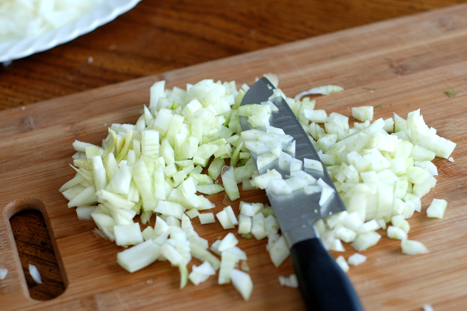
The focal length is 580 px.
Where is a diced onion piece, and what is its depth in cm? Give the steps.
Position in the image: (139, 256)
Endpoints: (118, 264), (160, 247)
Span in the image = sqrt((160 - 118)^2 + (264 - 247)^2) = 45 px
True span: about 2.9 cm
Distance from the camera = focal length * true span / span in the image = 580 * 2.9 / 45 = 37.4 cm
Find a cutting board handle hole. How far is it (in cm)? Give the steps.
Position in the image: (36, 248)
Endpoints: (22, 200), (51, 298)
Span in the image = sqrt((51 - 22)^2 + (298 - 200)^2) = 102 px
True span: about 7.2 cm
Distance from the camera = focal length * true span / span in the image = 580 * 7.2 / 102 = 40.9 cm
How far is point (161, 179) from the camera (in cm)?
40.1
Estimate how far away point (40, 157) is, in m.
0.455
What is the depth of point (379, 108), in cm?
46.5
